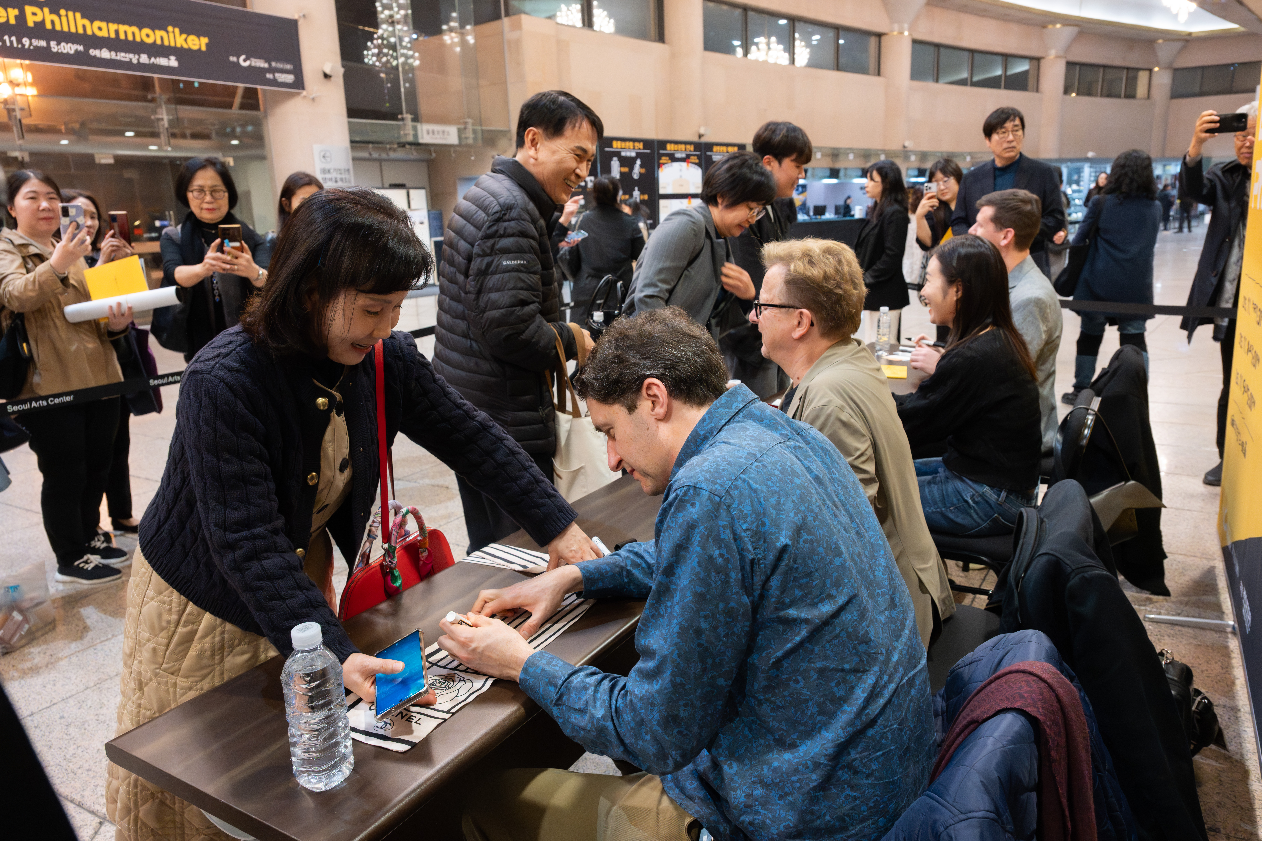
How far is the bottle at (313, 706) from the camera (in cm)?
93.0
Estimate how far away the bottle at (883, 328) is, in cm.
355.2
